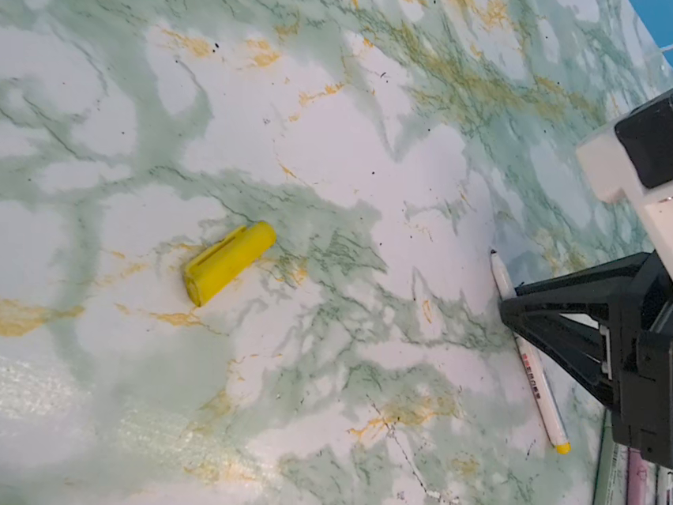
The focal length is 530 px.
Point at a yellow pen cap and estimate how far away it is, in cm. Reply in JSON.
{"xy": [231, 255], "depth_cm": 20.4}
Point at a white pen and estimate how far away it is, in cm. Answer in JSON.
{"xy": [500, 272], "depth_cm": 32.0}
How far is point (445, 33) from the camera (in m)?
0.32
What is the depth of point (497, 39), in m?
0.36
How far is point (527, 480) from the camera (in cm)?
31.6
